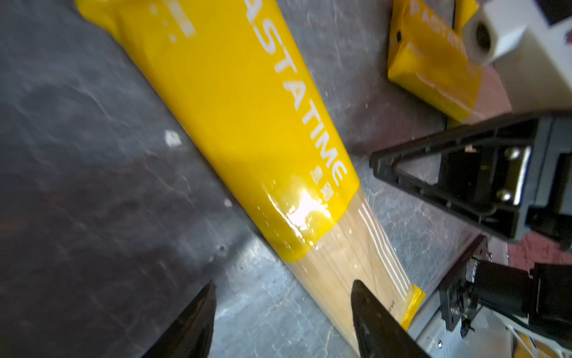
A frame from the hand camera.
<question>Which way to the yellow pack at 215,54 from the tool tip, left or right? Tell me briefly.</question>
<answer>Left for the yellow pack at 215,54.</answer>
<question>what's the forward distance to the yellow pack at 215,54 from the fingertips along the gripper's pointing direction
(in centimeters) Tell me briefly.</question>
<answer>Estimated 4.6 cm.</answer>
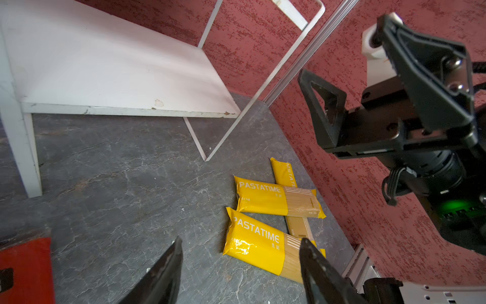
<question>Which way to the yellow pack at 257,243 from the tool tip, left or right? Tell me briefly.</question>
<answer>Right for the yellow pack at 257,243.</answer>
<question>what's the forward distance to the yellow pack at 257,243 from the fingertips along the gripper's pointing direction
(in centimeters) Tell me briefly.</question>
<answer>Estimated 17.9 cm.</answer>
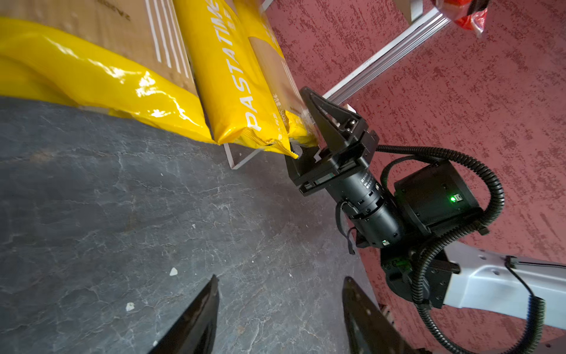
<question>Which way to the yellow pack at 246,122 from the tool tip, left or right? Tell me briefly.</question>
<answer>Left for the yellow pack at 246,122.</answer>
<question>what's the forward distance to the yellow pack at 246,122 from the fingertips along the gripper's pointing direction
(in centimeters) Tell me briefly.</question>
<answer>Estimated 8.0 cm.</answer>
